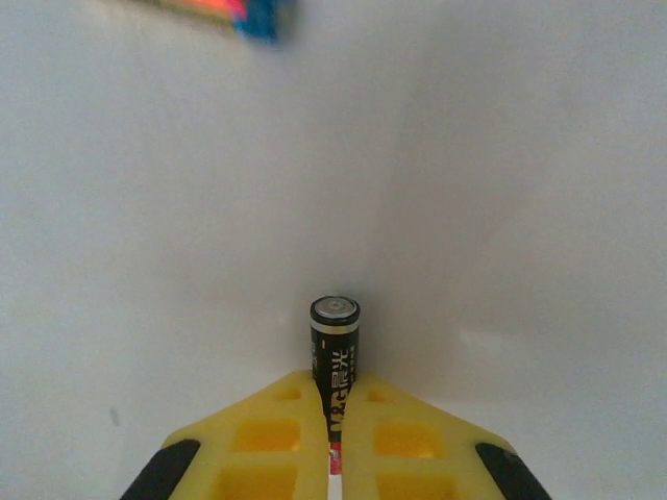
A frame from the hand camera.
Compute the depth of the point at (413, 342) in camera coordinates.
9.0 centimeters or so.
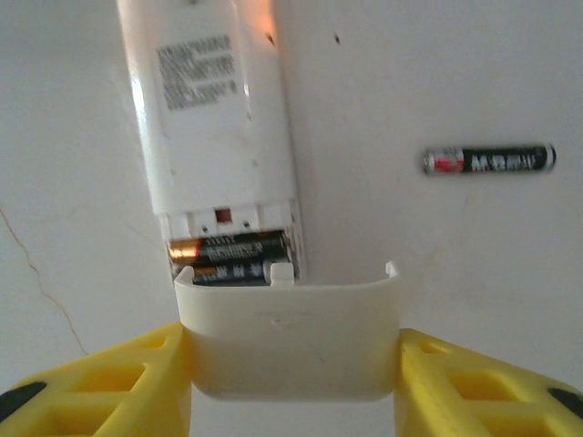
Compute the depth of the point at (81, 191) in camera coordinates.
14.8 centimeters or so.
